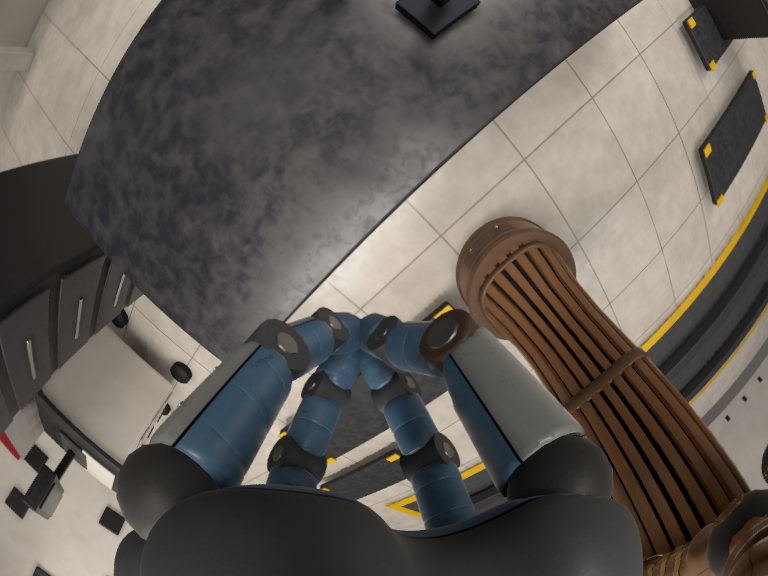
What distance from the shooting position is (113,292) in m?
1.042

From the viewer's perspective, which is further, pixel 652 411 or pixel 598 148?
pixel 598 148

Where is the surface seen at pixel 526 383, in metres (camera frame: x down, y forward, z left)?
(0.023, 0.066, -0.034)

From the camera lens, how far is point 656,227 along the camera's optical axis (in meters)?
1.463

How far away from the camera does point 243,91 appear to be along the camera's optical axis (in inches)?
18.40

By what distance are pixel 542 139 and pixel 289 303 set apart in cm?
144.1

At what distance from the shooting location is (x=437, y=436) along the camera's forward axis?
13.1 cm

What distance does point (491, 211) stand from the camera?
57.71 inches

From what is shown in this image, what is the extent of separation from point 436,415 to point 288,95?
2.164 metres

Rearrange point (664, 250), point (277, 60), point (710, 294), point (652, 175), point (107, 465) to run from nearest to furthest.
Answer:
point (277, 60), point (107, 465), point (652, 175), point (664, 250), point (710, 294)

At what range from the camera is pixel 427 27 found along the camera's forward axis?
399 mm

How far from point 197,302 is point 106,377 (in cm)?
159.9

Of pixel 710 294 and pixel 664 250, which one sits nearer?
pixel 664 250

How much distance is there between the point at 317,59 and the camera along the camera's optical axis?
448 mm

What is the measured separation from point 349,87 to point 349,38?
0.341 feet

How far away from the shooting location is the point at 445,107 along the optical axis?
0.493 m

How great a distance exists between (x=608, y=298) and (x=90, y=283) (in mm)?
2820

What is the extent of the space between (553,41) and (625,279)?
6.041 feet

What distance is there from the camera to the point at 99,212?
21.70 inches

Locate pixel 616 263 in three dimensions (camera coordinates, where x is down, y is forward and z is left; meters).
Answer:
(-0.160, 1.582, -1.515)

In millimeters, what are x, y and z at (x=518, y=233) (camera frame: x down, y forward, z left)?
(-239, 1233, -589)

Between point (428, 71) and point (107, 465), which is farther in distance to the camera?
point (107, 465)

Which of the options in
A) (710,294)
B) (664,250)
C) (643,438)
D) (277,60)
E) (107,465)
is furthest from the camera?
(710,294)
